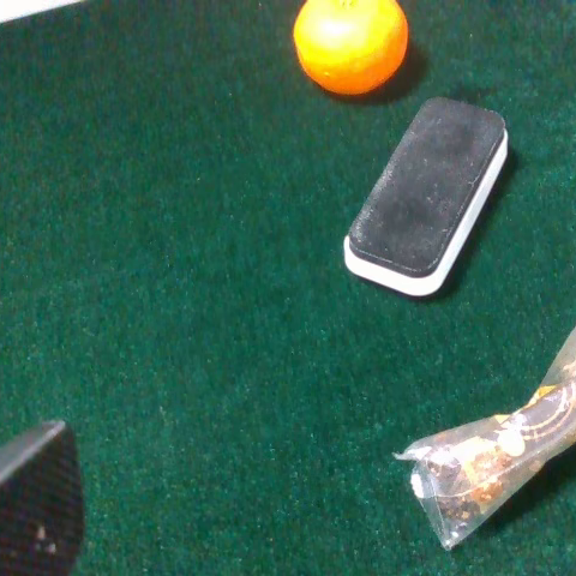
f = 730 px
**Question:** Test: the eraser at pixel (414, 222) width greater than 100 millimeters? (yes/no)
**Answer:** No

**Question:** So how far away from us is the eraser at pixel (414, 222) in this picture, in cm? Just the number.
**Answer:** 40.9

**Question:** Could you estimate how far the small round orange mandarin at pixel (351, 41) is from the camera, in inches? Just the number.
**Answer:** 18.4

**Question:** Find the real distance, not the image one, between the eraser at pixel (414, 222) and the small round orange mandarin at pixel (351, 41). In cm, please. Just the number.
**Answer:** 13.8

